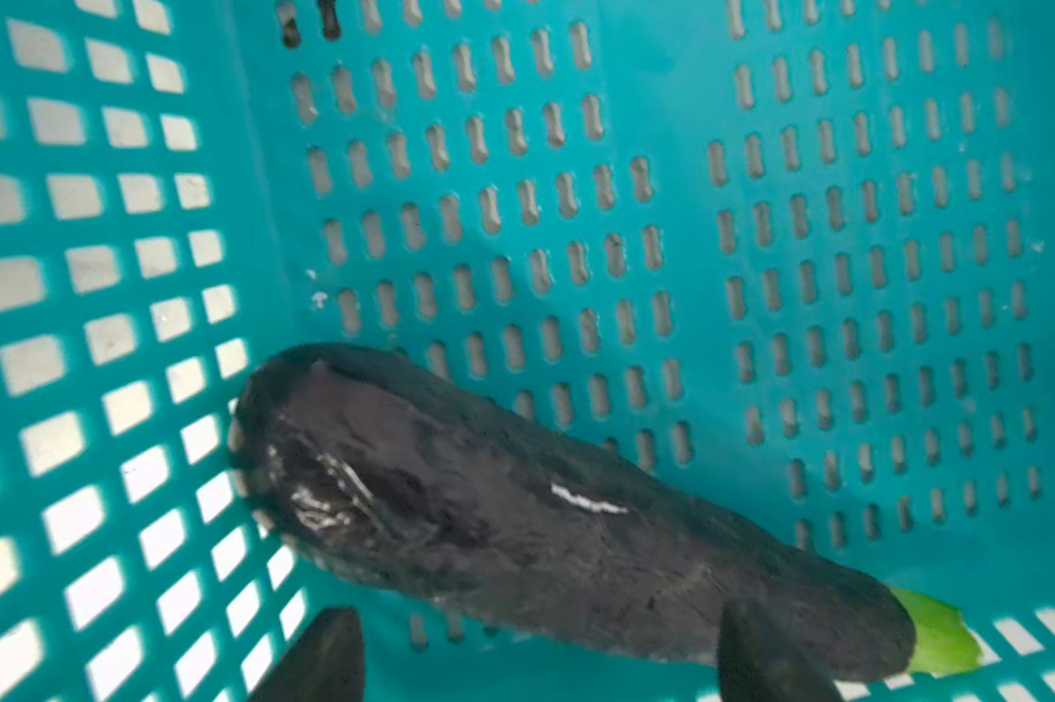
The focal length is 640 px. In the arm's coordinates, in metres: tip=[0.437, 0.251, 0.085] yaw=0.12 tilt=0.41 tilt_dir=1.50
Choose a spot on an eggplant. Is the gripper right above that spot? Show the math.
Eggplant: at (435, 498)
Going straight down, the gripper lands at: (517, 557)
Offset right in the image ~ -0.015 m
Offset up in the image ~ 0.011 m
Image right, in the arm's axes = (cos(yaw), sin(yaw)) = (cos(0.12), sin(0.12)) = (0.993, 0.120)
Image up, in the arm's axes = (-sin(yaw), cos(yaw)) = (-0.120, 0.993)
Move = offset right * image right + offset up * image up = -0.015 * (0.993, 0.120) + 0.011 * (-0.120, 0.993) = (-0.016, 0.009) m
New position = tip + move = (0.437, 0.251) + (-0.016, 0.009) = (0.421, 0.260) m
Length of the move = sqrt((-0.016)**2 + 0.009**2) = 0.018 m
Lined up (within 0.02 m)? 0.018 < 0.02, so yes
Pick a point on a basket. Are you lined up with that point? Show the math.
Basket: at (858, 119)
Going straight down, the gripper lands at: (517, 557)
Offset right in the image ~ 0.086 m
Offset up in the image ~ 0.080 m
Image right, in the arm's axes = (cos(yaw), sin(yaw)) = (cos(0.12), sin(0.12)) = (0.993, 0.120)
Image up, in the arm's axes = (-sin(yaw), cos(yaw)) = (-0.120, 0.993)
Move = offset right * image right + offset up * image up = 0.086 * (0.993, 0.120) + 0.080 * (-0.120, 0.993) = (0.076, 0.090) m
New position = tip + move = (0.437, 0.251) + (0.076, 0.090) = (0.513, 0.341) m
Length of the move = sqrt(0.076**2 + 0.090**2) = 0.118 m
Lined up (within 0.02 m)? 0.118 >= 0.02, so no
